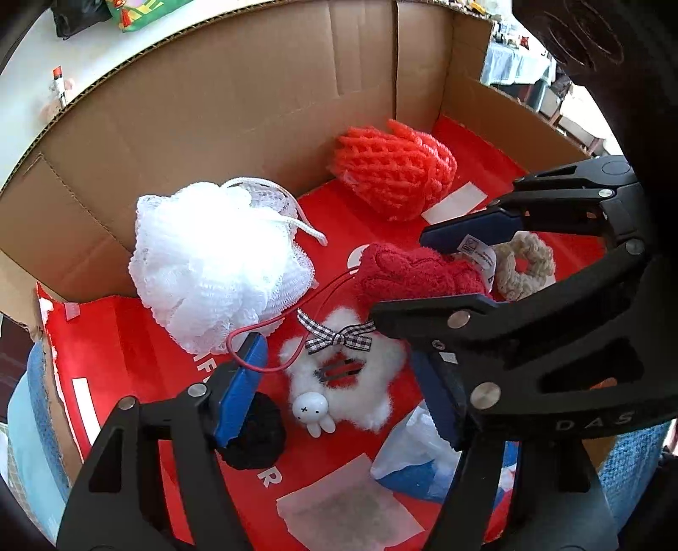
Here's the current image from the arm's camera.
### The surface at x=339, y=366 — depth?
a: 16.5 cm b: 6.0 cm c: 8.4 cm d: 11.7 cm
d

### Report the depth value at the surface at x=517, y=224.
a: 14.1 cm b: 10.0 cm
b

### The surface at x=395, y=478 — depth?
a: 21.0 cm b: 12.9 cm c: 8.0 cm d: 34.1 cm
c

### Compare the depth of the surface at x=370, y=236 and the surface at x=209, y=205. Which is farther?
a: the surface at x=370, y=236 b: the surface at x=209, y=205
a

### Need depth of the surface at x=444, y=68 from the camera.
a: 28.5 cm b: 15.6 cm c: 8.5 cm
b

